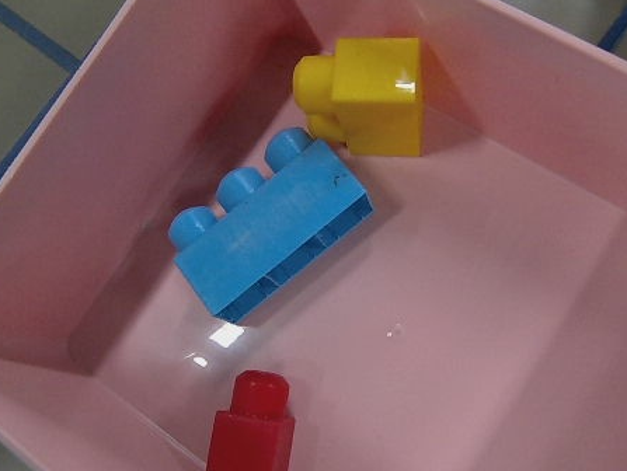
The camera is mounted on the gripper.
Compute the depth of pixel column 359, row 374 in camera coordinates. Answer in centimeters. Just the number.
32.7

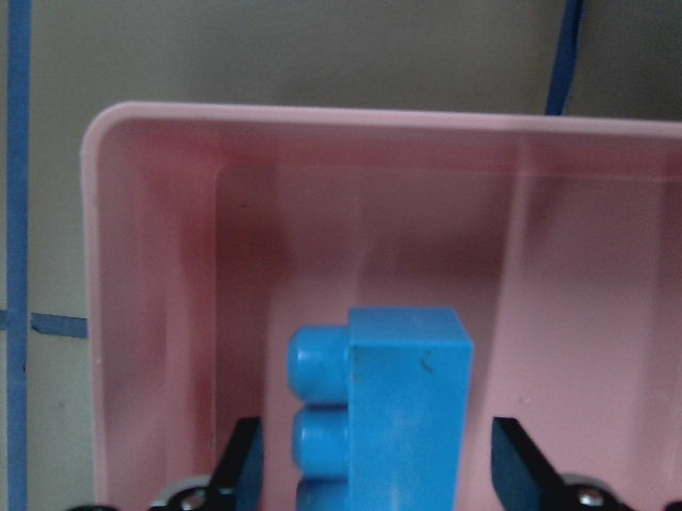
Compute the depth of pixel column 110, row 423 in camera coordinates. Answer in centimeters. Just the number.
14.8

